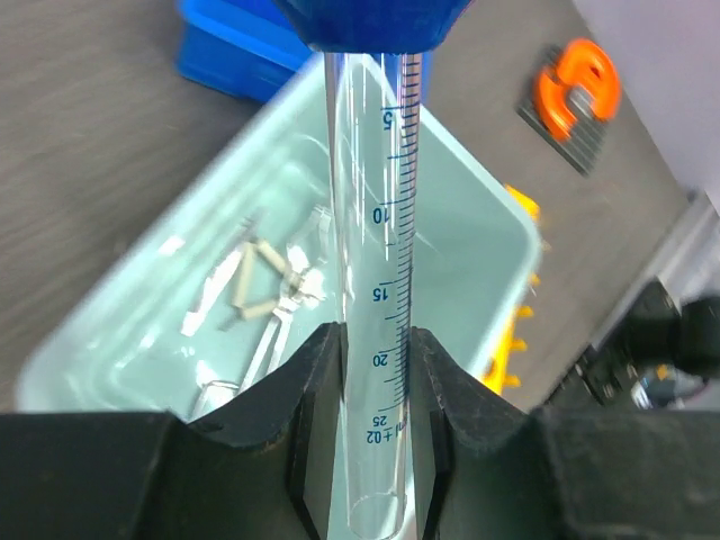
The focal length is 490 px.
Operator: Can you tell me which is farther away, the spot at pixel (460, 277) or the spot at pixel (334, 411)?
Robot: The spot at pixel (460, 277) is further away.
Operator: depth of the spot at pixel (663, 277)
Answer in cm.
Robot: Roughly 65.7 cm from the viewpoint.
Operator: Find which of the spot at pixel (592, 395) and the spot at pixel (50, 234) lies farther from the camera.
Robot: My answer is the spot at pixel (592, 395).
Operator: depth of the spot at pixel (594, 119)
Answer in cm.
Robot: Maybe 62.9 cm.
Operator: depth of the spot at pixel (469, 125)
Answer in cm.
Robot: 55.2 cm or so.
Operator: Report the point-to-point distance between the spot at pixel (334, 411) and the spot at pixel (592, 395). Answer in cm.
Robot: ~52.5 cm
